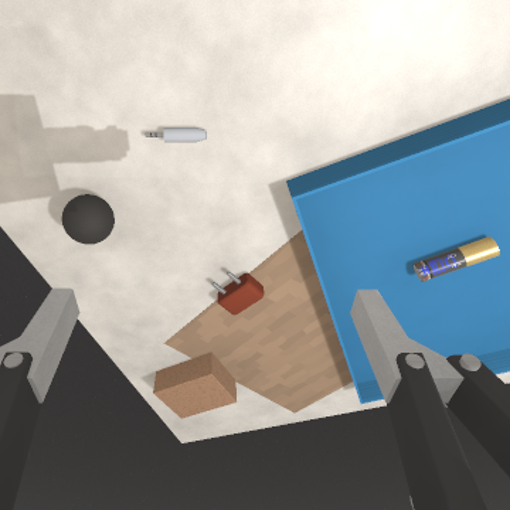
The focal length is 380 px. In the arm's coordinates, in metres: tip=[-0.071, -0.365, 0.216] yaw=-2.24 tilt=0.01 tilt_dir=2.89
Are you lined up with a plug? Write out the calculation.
Plug: pixel (180, 135)
Going straight down, the gripper lands at: (215, 126)
Offset right in the image ≈ -0.025 m
Offset up in the image ≈ -0.003 m
Image right, in the arm's axes = (cos(yaw), sin(yaw)) = (cos(-2.24), sin(-2.24)) = (-0.620, -0.784)
Image up, in the arm's axes = (-sin(yaw), cos(yaw)) = (0.784, -0.620)
Move = offset right × image right + offset up × image up = -0.025 × (-0.620, -0.784) + (-0.003) × (0.784, -0.620) = (0.013, 0.021) m
Goal = tip + move = (-0.071, -0.365) + (0.013, 0.021) = (-0.058, -0.344) m
Distance to move = √(0.013² + 0.021²) = 0.025 m
Lined up (within 0.02 m)? 0.025 ≥ 0.02, so no
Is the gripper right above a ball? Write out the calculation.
Ball: pixel (88, 218)
Going straight down, the gripper lands at: (215, 126)
Offset right in the image ≈ -0.095 m
Offset up in the image ≈ -0.057 m
Image right, in the arm's axes = (cos(yaw), sin(yaw)) = (cos(-2.24), sin(-2.24)) = (-0.620, -0.784)
Image up, in the arm's axes = (-sin(yaw), cos(yaw)) = (0.784, -0.620)
Move = offset right × image right + offset up × image up = -0.095 × (-0.620, -0.784) + (-0.057) × (0.784, -0.620) = (0.014, 0.110) m
Goal = tip + move = (-0.071, -0.365) + (0.014, 0.110) = (-0.057, -0.255) m
Distance to move = √(0.014² + 0.110²) = 0.111 m
Lined up (within 0.02 m)? 0.111 ≥ 0.02, so no
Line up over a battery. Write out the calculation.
Battery: pixel (456, 258)
Going straight down, the gripper lands at: (215, 126)
Offset right in the image ≈ 0.212 m
Offset up in the image ≈ -0.109 m
Image right, in the arm's axes = (cos(yaw), sin(yaw)) = (cos(-2.24), sin(-2.24)) = (-0.620, -0.784)
Image up, in the arm's axes = (-sin(yaw), cos(yaw)) = (0.784, -0.620)
Move = offset right × image right + offset up × image up = 0.212 × (-0.620, -0.784) + (-0.109) × (0.784, -0.620) = (-0.217, -0.099) m
Goal = tip + move = (-0.071, -0.365) + (-0.217, -0.099) = (-0.288, -0.464) m
Distance to move = √((-0.217)² + (-0.099)²) = 0.239 m
Lined up before the move (within 0.02 m)? 0.239 ≥ 0.02, so no
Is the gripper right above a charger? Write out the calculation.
Charger: pixel (240, 293)
Going straight down, the gripper lands at: (215, 126)
Offset right in the image ≈ 0.023 m
Offset up in the image ≈ -0.150 m
Image right, in the arm's axes = (cos(yaw), sin(yaw)) = (cos(-2.24), sin(-2.24)) = (-0.620, -0.784)
Image up, in the arm's axes = (-sin(yaw), cos(yaw)) = (0.784, -0.620)
Move = offset right × image right + offset up × image up = 0.023 × (-0.620, -0.784) + (-0.150) × (0.784, -0.620) = (-0.132, 0.075) m
Goal = tip + move = (-0.071, -0.365) + (-0.132, 0.075) = (-0.203, -0.290) m
Distance to move = √((-0.132)² + 0.075²) = 0.152 m
Lined up (within 0.02 m)? 0.152 ≥ 0.02, so no
